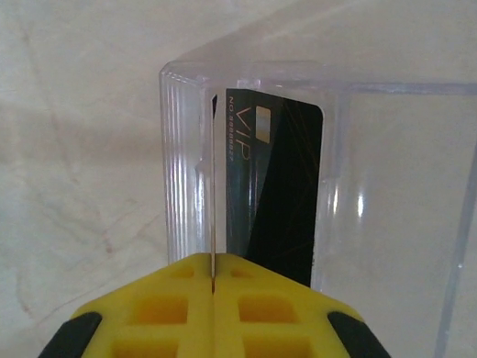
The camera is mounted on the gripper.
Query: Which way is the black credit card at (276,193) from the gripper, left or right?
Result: Right
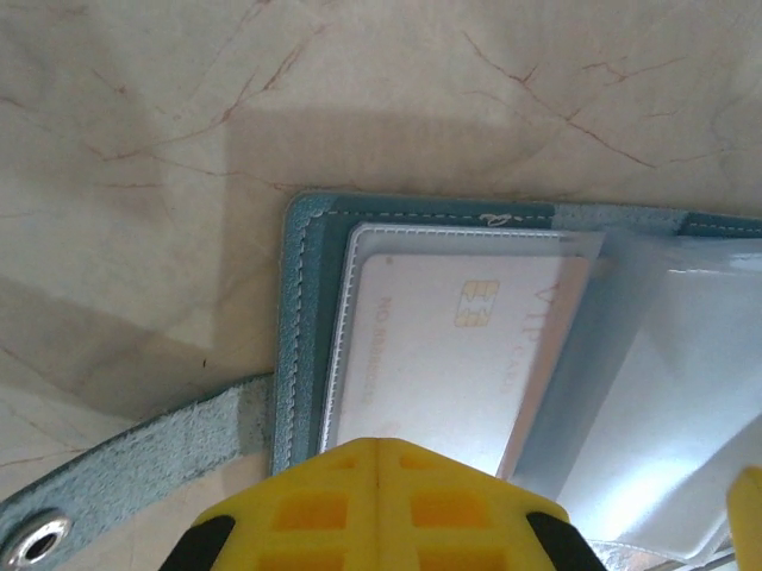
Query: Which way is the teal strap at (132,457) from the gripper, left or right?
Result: Left
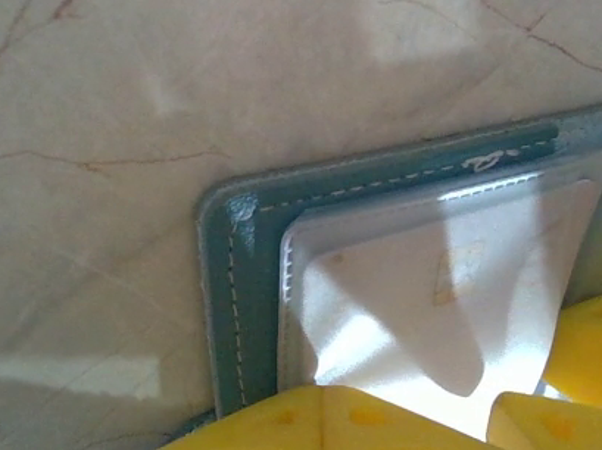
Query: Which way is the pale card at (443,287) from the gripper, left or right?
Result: Right
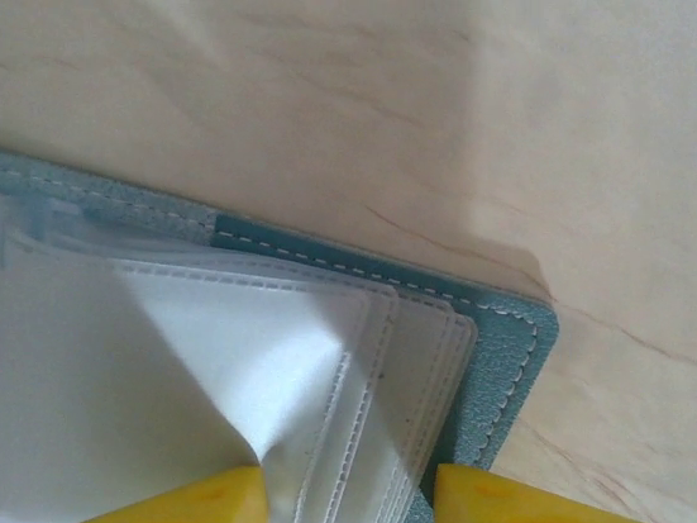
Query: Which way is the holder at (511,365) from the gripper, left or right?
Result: Right
